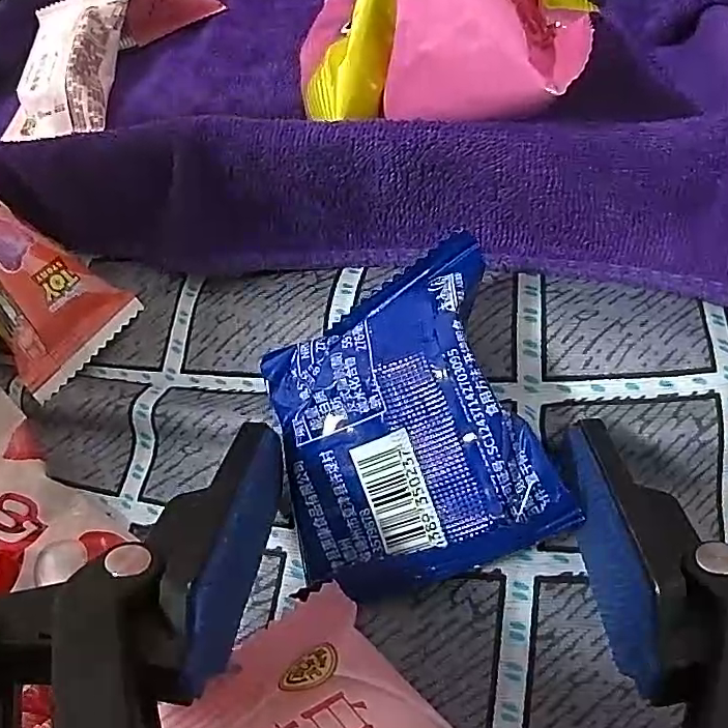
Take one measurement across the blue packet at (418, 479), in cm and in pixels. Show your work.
Actual size ≈ 5.3 cm
Endpoints: (352, 311), (456, 574)
Size in pixels = √((456 - 352)² + (574 - 311)²) = 283 px
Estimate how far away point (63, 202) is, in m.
0.157
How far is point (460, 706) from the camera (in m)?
0.093
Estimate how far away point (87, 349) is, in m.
0.148
